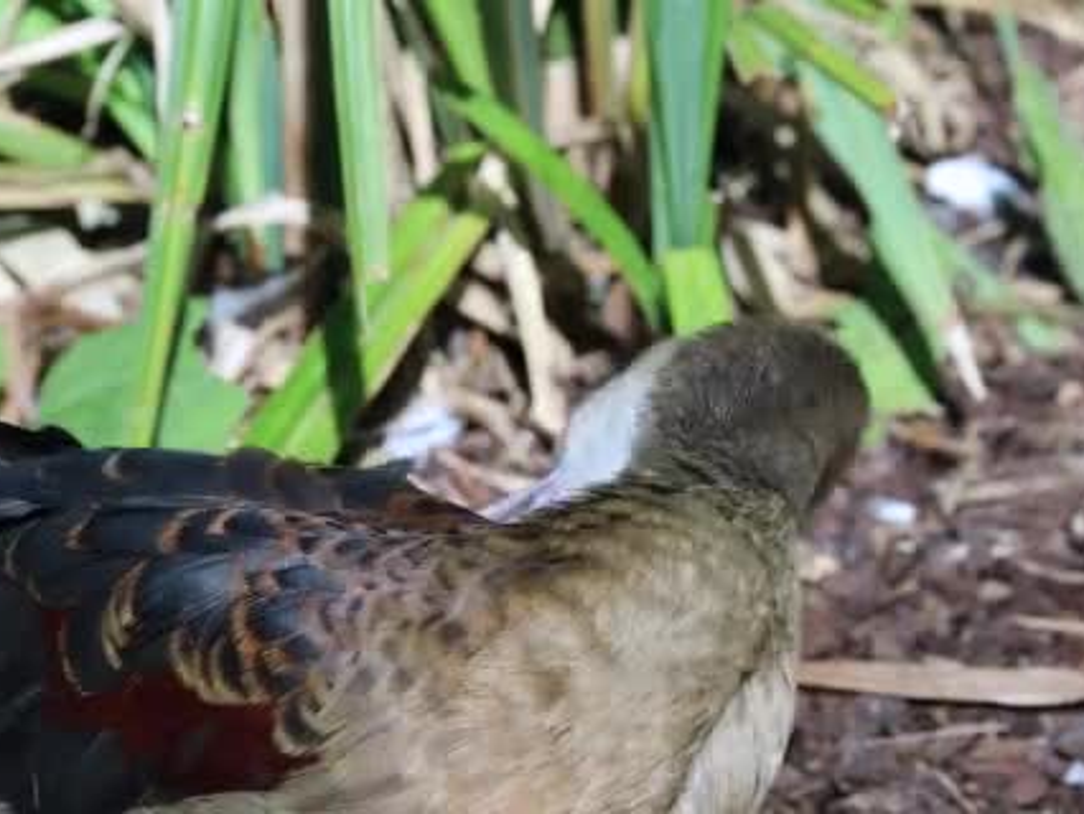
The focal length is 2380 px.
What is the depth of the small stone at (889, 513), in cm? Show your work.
Opposite edges: (866, 505), (916, 517)
Actual span ~ 7.6 cm
Span in pixels = sqrt((916 - 866)**2 + (517 - 505)**2) = 51 px
Distance from the camera = focal length * actual span / span in pixels = 2380 * 7.6 / 51 = 354.7 cm
